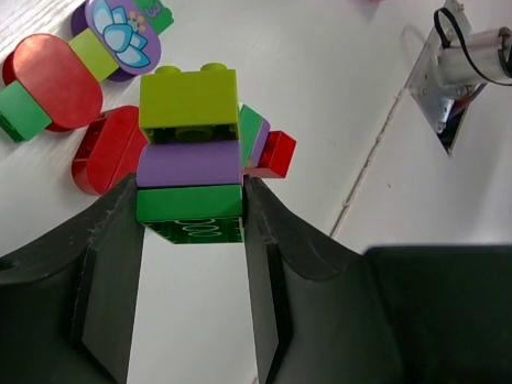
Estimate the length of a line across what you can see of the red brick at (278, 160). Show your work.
True size ≈ 2.4 cm
Edge pixels: (263, 151), (289, 167)
Size in the image = sqrt((289 - 263)^2 + (167 - 151)^2) = 31 px
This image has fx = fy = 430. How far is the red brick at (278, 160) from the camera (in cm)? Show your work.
Distance = focal length * true size / size in the image = 430 * 2.4 / 31 = 33.3 cm
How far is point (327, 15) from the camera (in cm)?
46.4
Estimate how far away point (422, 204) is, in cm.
53.4
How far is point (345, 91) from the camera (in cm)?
47.0
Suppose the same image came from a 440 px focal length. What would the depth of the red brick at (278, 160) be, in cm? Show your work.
Distance = focal length * true size / size in the image = 440 * 2.4 / 31 = 34.1 cm
